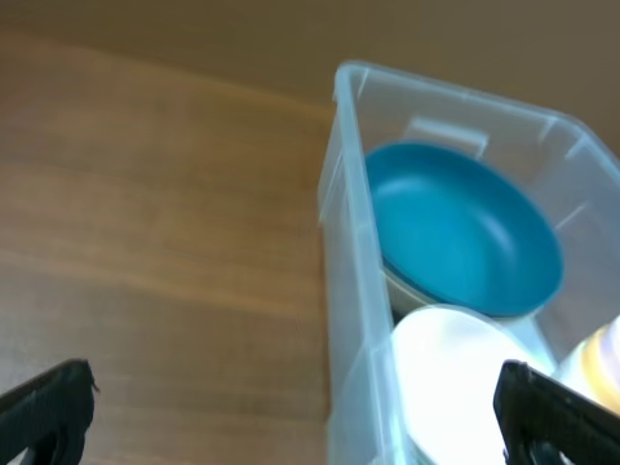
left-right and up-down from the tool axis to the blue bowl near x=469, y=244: right 17.6 centimetres, down 12.7 centimetres
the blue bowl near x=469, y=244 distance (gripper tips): 37.9 centimetres
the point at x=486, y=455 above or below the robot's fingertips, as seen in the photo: below
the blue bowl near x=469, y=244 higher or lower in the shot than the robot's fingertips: higher
